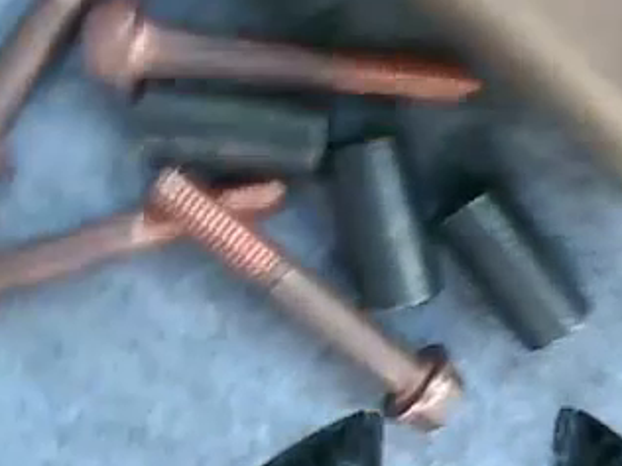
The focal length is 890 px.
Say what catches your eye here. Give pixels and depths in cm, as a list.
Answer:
- loose bolts (300, 286): 17.8 cm

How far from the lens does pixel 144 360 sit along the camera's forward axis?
196 mm

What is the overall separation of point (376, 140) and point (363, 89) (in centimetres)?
1.1

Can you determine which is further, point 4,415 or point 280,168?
point 4,415

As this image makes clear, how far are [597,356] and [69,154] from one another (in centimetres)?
11.8

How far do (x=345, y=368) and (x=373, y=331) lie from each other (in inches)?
0.63

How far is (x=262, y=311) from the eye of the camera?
0.19 meters

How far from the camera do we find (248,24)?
0.595ft

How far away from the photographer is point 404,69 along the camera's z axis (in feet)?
0.57

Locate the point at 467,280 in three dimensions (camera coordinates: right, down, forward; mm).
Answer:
(33, 10, 186)

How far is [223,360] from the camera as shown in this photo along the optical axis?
194mm

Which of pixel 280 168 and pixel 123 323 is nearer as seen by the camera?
pixel 280 168

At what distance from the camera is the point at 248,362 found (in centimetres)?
19.4

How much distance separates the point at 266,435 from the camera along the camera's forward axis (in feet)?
0.64

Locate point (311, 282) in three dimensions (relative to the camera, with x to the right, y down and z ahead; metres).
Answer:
(0.000, 0.010, 0.178)

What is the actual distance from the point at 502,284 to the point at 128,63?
3.22 inches

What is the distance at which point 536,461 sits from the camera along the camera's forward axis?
191 millimetres
